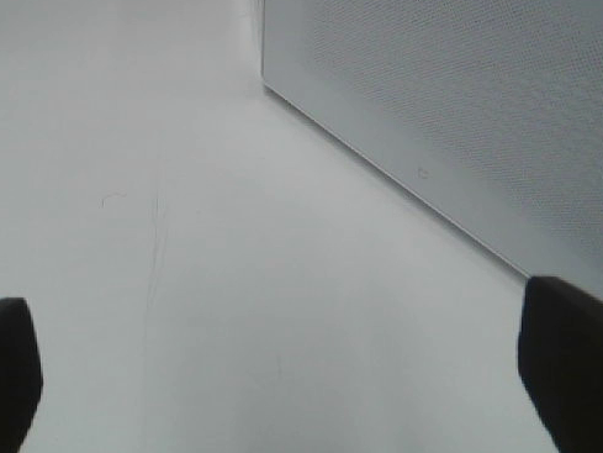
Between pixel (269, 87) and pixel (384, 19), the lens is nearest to pixel (384, 19).
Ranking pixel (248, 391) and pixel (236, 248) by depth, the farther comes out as pixel (236, 248).
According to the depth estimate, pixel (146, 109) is 20.1 inches from the camera.
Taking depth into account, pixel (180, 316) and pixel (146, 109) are 8.0 inches apart.
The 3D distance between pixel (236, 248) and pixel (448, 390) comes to 6.5 inches.
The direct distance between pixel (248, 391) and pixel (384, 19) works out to 9.6 inches.
